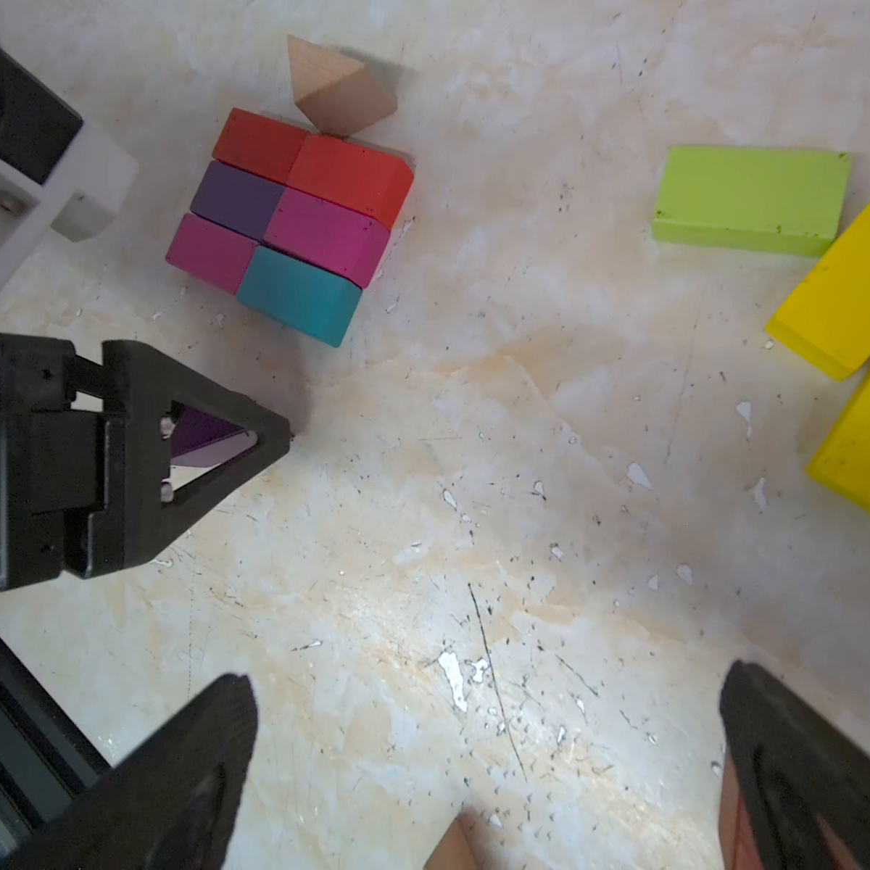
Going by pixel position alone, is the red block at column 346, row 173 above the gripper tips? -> Yes.
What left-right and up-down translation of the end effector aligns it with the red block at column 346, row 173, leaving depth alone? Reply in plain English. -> Lining up the fingers on the red block at column 346, row 173 means moving them 2.8 inches left and 3.2 inches up.
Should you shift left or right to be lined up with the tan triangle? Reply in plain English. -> Relative to the end effector, the tan triangle falls on the left.
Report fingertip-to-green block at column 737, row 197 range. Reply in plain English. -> The green block at column 737, row 197 sits 6.8 inches from the gripper's fingertips.
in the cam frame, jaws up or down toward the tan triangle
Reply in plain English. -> In the camera picture, the jaws need to travel toward the tan triangle by going up.
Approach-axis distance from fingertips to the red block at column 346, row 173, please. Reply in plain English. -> The forward offset of the red block at column 346, row 173 from the gripper's fingertips along the approach axis is 7.9 inches.
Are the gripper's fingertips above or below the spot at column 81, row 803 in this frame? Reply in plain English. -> In the frame, the gripper's fingertips are above the spot at column 81, row 803.
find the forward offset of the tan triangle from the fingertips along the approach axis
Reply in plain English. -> For the fingertips to be even with the tan triangle, the arm must advance 8.5 inches.
